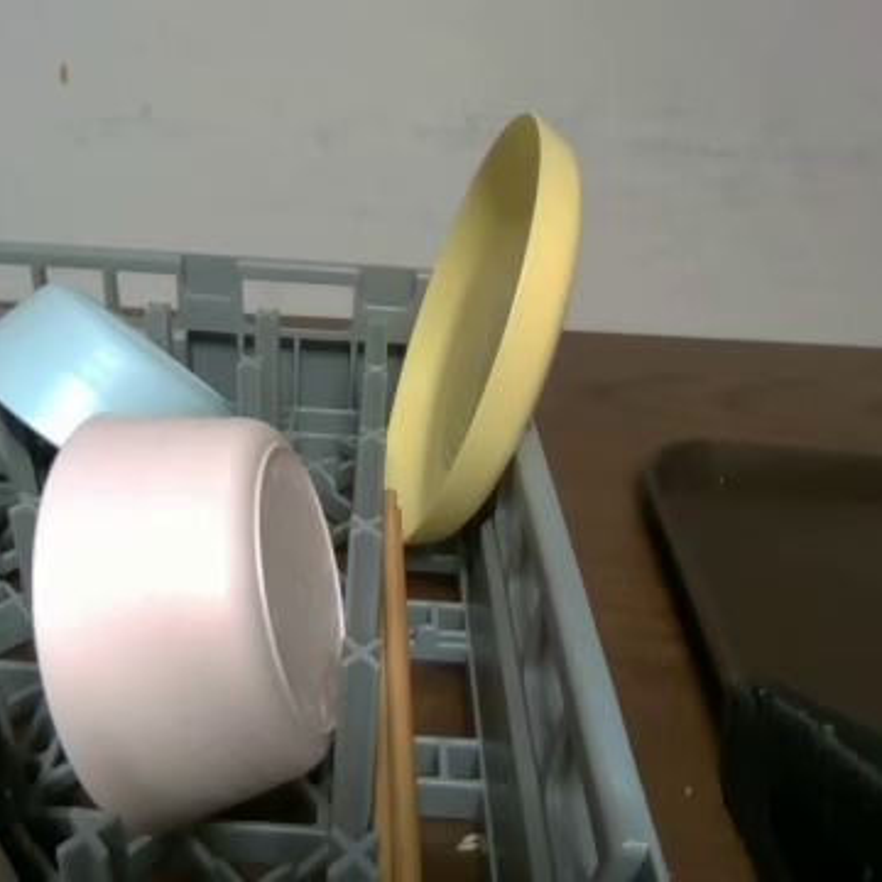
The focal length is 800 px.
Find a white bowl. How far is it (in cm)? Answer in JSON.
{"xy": [187, 599], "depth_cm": 17.7}
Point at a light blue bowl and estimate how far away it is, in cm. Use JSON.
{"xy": [67, 366], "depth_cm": 29.5}
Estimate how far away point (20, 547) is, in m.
0.340
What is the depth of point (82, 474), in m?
0.189
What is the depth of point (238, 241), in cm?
58.0
